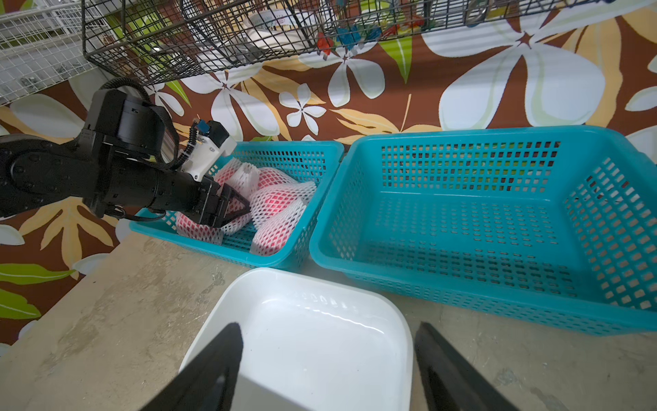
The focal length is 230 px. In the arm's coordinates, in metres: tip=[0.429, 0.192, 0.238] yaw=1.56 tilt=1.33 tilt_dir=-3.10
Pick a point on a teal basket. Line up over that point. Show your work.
Teal basket: at (507, 223)
Spot straight below the gripper: below the picture
Error right in the picture ≈ 0.234 m
Error up in the picture ≈ 0.215 m
Picture right, in the arm's axes = (cos(yaw), sin(yaw)) = (cos(1.56), sin(1.56)) = (0.011, 1.000)
Picture up, in the arm's axes = (-sin(yaw), cos(yaw)) = (-1.000, 0.011)
Move = error right × picture right + error up × picture up = 0.234 × (0.011, 1.000) + 0.215 × (-1.000, 0.011) = (-0.212, 0.236) m
Target = tip + move = (0.429, 0.192) + (-0.212, 0.236) = (0.217, 0.428) m
Length of the move = √((-0.212)² + 0.236²) = 0.317 m
Lined up to begin with (within 0.02 m)? 0.317 ≥ 0.02, so no
